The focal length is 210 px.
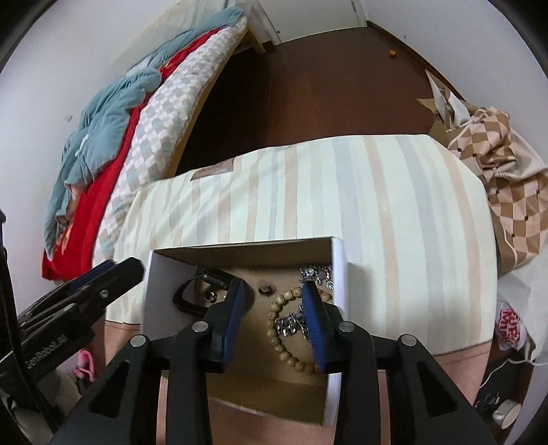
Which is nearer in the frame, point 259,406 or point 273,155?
point 259,406

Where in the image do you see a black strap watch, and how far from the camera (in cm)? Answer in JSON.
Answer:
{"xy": [192, 293], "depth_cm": 22.6}

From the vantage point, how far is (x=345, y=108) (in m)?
0.81

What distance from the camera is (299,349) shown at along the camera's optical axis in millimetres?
166

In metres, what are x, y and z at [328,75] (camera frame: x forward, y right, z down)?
(0.940, 0.326, -0.911)

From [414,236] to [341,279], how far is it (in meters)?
0.10

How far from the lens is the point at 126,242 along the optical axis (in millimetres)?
331

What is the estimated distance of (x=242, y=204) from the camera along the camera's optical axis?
244mm

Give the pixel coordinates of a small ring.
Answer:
(210,295)

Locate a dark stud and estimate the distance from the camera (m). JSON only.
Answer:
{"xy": [265, 290], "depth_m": 0.196}

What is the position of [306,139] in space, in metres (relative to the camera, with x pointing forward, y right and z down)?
(0.830, 0.142, -0.398)

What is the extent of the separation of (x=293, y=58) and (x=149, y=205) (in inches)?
60.73

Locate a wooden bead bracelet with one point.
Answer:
(278, 338)

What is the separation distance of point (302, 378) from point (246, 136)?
1.04 m

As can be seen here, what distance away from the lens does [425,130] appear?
0.62 meters

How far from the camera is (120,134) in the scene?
0.45 metres

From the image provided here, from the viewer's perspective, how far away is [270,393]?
131mm

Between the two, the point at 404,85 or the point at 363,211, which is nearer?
the point at 363,211

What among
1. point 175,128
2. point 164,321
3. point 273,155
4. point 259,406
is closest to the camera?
point 259,406

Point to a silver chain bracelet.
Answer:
[291,324]

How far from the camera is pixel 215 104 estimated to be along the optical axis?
125.6cm

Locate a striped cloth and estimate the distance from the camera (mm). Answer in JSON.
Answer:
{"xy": [393, 212], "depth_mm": 172}
